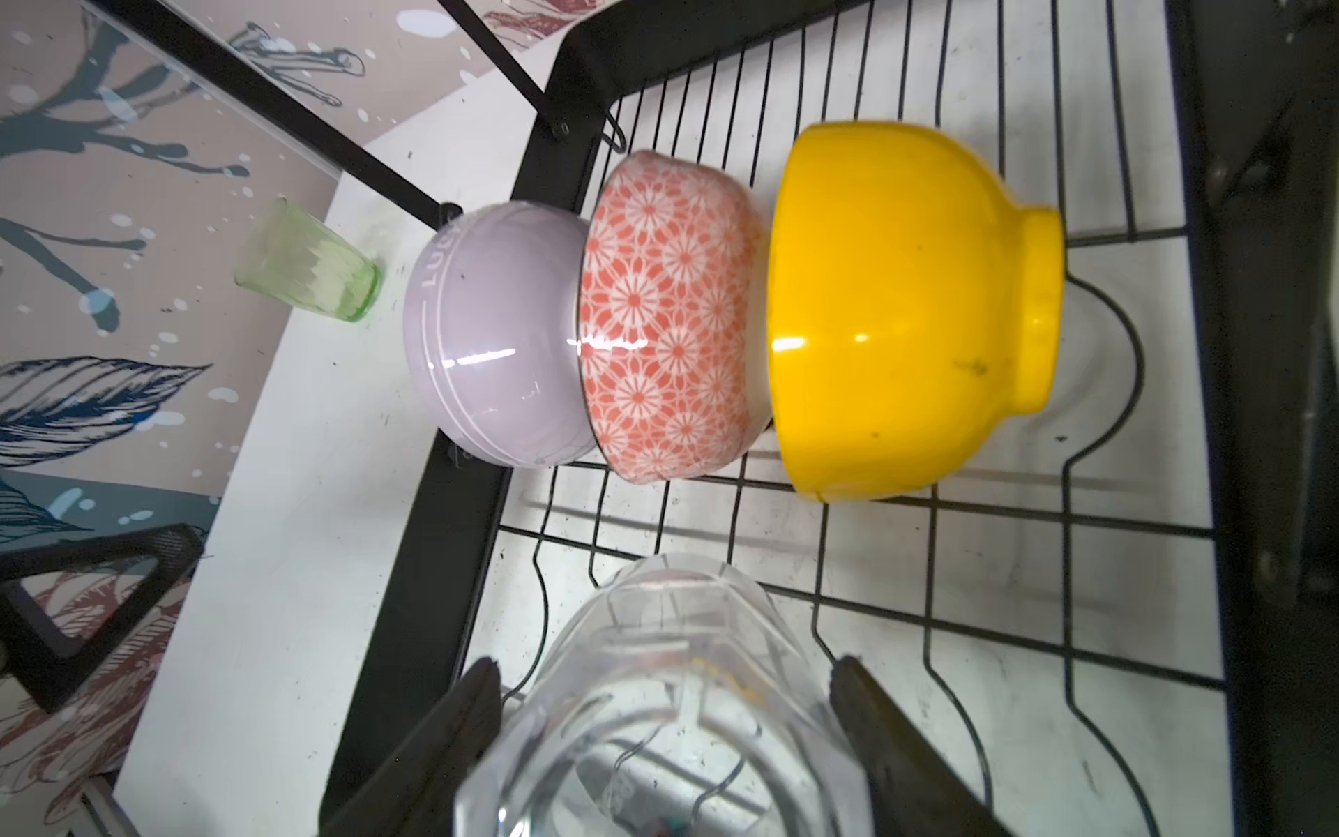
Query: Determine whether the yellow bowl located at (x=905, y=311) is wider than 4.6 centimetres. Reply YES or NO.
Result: YES
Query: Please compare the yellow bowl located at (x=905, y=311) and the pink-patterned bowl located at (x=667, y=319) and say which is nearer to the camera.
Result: the yellow bowl
